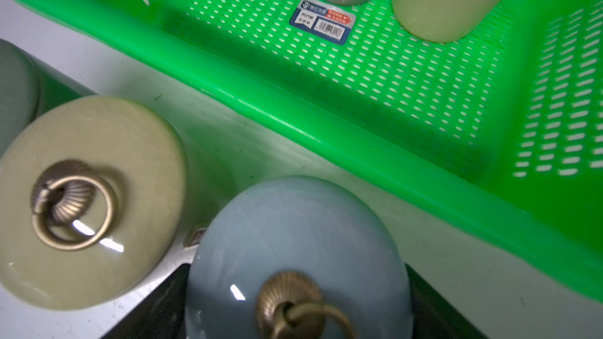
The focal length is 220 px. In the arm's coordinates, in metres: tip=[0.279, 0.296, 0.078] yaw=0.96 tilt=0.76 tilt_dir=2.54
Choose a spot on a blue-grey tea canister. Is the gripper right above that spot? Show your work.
Blue-grey tea canister: at (296, 243)
Going straight down, the gripper lands at: (292, 274)
Offset right in the image ~ 0.001 m
Offset up in the image ~ 0.014 m
Image right, in the arm's axes = (cos(yaw), sin(yaw)) = (cos(0.96), sin(0.96)) = (0.574, 0.819)
Image up, in the arm's axes = (-sin(yaw), cos(yaw)) = (-0.819, 0.574)
Move = offset right * image right + offset up * image up = 0.001 * (0.574, 0.819) + 0.014 * (-0.819, 0.574) = (-0.011, 0.009) m
New position = tip + move = (0.279, 0.296) + (-0.011, 0.009) = (0.268, 0.305) m
Length of the move = sqrt((-0.011)**2 + 0.009**2) = 0.014 m
Lined up (within 0.02 m)? 0.014 < 0.02, so yes
